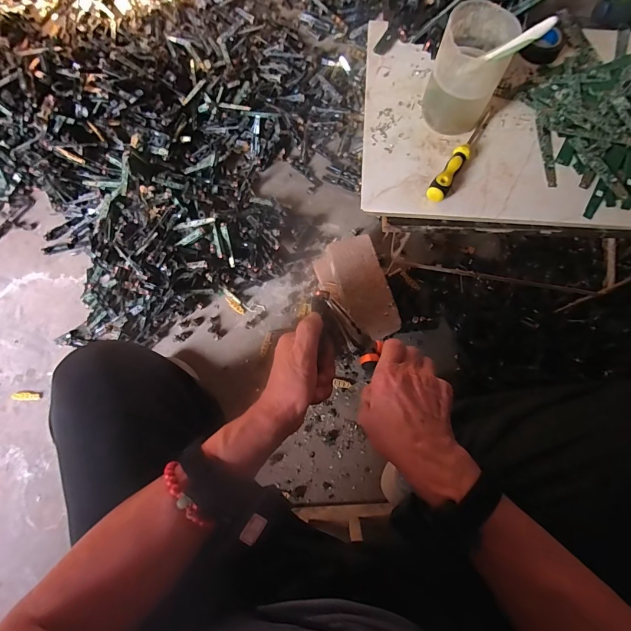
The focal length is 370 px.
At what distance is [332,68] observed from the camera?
0.96 metres

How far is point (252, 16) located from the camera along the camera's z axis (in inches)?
39.54

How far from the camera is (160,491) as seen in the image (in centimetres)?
29.4

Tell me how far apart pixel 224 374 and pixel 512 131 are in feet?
2.20

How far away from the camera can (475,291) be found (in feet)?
2.73

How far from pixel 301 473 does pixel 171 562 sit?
1.572ft

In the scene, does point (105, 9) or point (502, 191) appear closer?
point (502, 191)

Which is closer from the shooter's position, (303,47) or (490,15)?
(490,15)

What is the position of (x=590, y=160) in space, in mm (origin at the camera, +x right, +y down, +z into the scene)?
(319, -181, 426)

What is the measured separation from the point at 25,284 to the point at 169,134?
1.563 feet

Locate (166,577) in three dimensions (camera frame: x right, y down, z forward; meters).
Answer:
(-0.117, 0.206, 0.287)

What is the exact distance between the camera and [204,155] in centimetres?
91.6

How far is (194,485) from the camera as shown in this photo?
0.30 metres

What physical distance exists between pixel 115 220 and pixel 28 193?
238mm

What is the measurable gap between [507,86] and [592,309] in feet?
1.74

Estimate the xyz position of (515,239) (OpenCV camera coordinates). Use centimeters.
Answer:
(47.3, -18.1, 86.9)

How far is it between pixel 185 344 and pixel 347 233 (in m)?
0.45

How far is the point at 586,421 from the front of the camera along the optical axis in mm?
333

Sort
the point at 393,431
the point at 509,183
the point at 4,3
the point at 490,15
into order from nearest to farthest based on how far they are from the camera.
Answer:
1. the point at 393,431
2. the point at 490,15
3. the point at 509,183
4. the point at 4,3

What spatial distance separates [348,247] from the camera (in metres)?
0.79

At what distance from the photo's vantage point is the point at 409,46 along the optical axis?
0.48 m

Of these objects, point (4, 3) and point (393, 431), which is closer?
point (393, 431)

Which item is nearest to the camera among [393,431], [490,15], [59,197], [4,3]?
[393,431]
